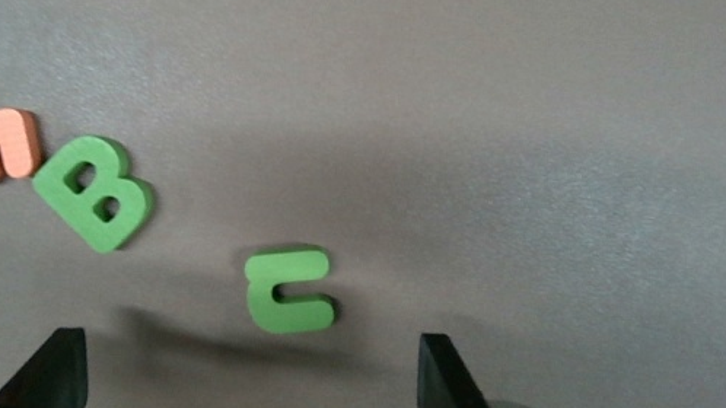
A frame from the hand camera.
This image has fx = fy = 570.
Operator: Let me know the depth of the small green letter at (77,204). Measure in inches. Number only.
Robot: 6.4
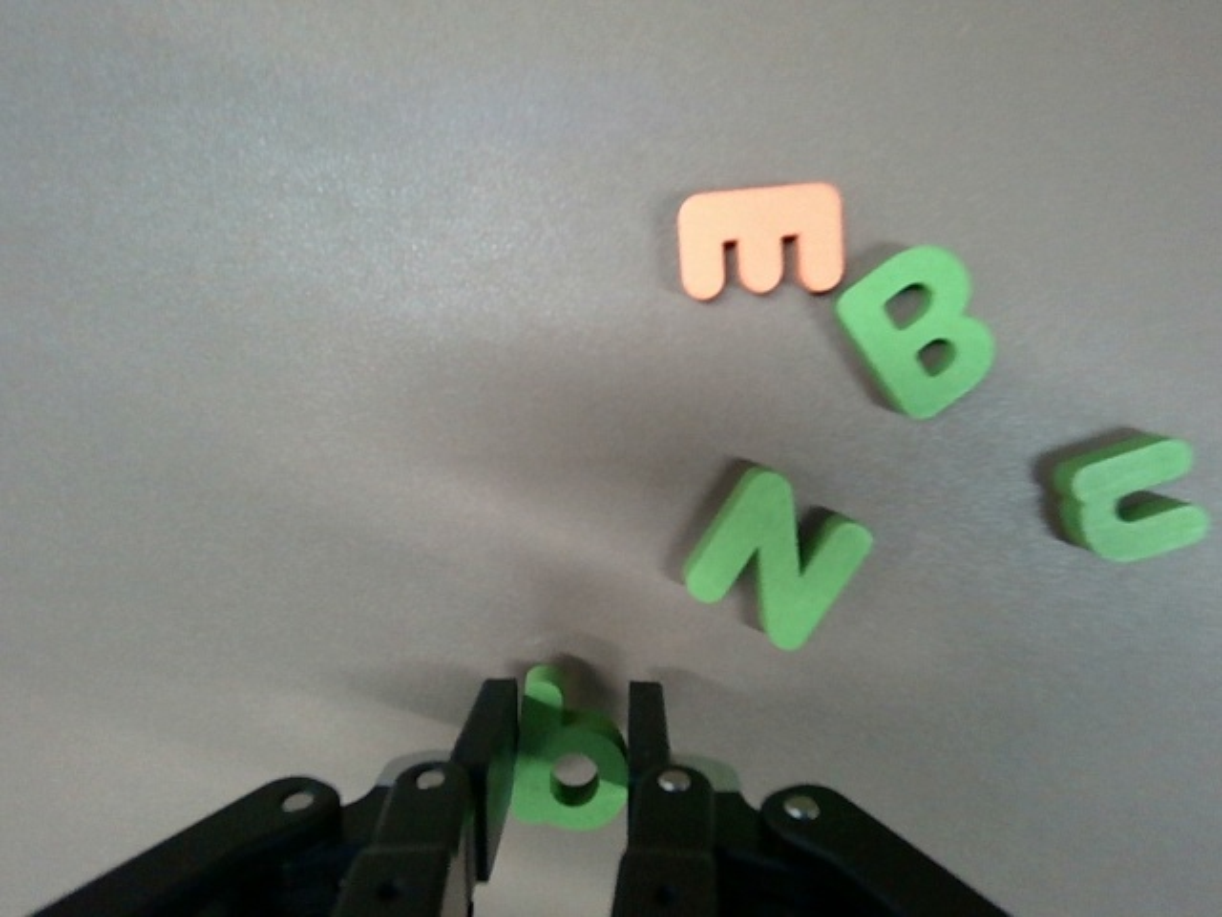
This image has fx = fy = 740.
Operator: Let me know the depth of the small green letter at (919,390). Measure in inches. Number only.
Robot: 5.9
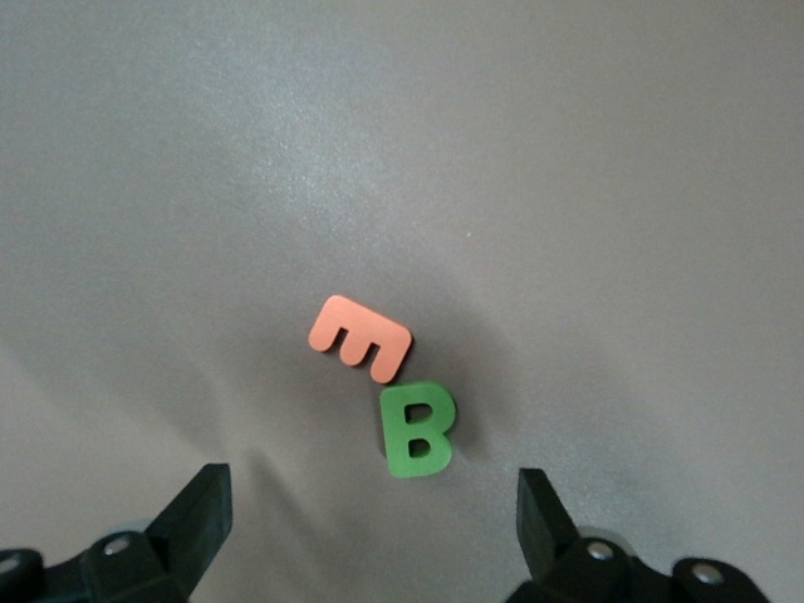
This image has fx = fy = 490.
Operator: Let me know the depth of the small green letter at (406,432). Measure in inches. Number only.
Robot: 6.5
